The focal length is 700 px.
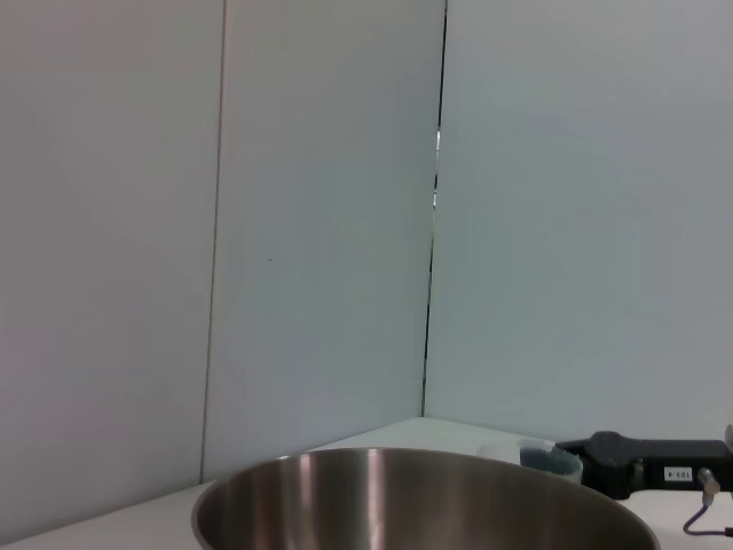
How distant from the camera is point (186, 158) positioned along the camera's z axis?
60.7 centimetres

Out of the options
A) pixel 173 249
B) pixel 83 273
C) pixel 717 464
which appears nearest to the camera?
pixel 717 464

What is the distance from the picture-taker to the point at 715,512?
639 millimetres

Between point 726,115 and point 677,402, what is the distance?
324 mm

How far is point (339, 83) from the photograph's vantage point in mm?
775

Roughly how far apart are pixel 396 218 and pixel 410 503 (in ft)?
1.65

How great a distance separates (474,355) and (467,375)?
2.9 cm

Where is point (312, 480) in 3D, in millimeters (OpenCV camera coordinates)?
(-28, 121, 418)

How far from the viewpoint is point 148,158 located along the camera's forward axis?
57.5 centimetres

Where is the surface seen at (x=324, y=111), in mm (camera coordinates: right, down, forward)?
(-37, -180, 758)

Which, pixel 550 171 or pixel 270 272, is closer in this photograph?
pixel 270 272

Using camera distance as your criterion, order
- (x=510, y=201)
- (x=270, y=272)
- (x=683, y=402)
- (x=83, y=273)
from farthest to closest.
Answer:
(x=510, y=201)
(x=683, y=402)
(x=270, y=272)
(x=83, y=273)

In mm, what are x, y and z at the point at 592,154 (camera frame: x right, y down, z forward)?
(283, -150, 849)

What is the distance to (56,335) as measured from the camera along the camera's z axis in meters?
0.52

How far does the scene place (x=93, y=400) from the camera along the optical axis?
54.9 cm

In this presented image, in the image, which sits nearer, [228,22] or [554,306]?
[228,22]

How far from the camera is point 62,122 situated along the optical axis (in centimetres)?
51.2

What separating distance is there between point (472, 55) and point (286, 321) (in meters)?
0.46

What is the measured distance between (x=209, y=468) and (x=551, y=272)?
1.569 feet

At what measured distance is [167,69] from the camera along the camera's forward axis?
58.6cm

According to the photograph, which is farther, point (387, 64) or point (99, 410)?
point (387, 64)

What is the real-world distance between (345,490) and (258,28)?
44.9 cm

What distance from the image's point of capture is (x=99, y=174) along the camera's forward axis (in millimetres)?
539
